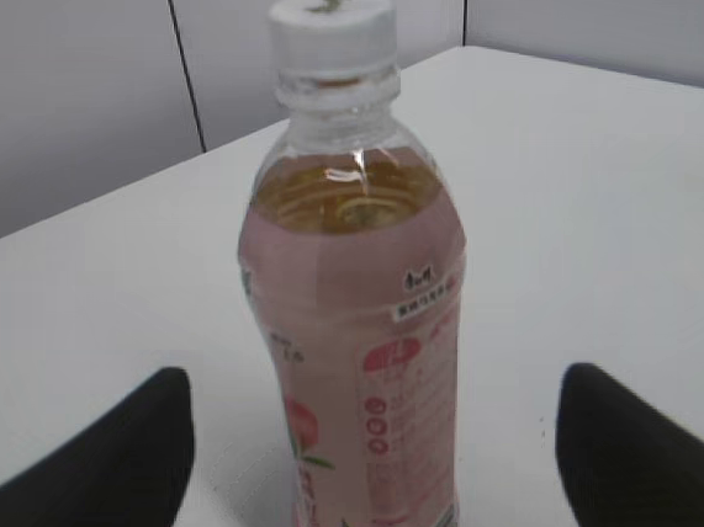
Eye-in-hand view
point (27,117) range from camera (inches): 19.6
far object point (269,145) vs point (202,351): point (269,145)
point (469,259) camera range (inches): 15.1
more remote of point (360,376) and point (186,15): point (186,15)
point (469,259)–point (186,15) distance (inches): 14.0
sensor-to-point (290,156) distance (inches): 5.5
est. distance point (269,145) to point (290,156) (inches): 15.9
